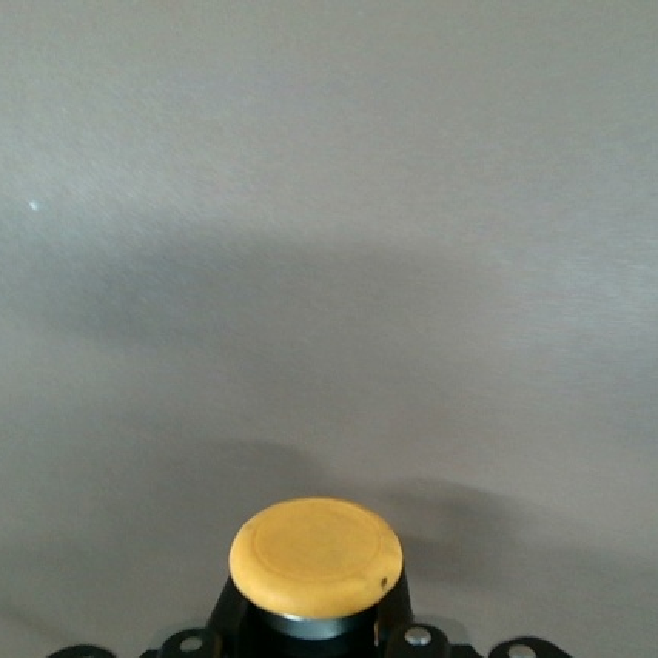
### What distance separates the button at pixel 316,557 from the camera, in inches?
Around 5.2 in.

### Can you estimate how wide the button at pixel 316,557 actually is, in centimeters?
Around 4.0 cm across.

